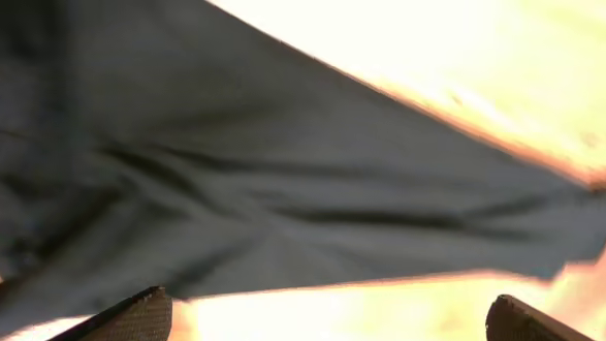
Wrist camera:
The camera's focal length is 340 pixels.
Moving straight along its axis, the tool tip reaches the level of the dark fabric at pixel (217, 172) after fifteen centimetres.
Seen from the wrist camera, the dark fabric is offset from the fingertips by eight centimetres left.
